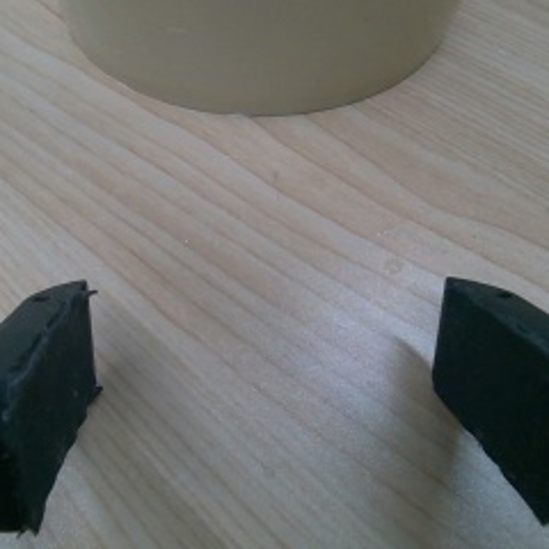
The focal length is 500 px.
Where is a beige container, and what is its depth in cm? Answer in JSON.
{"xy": [223, 56], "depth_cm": 12.7}
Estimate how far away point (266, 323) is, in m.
0.111
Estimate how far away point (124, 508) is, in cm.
9.3
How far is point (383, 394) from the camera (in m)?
0.103
